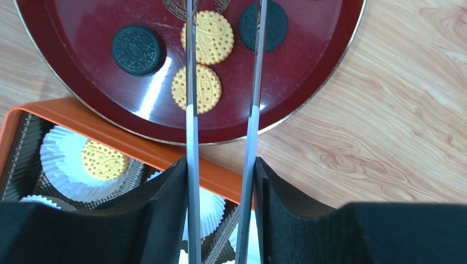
Which side of the photo is the red plate at x=72, y=27 not on, right or left? right
To look directly at the red plate at x=72, y=27, should a person facing the camera head-on turn left or right? right
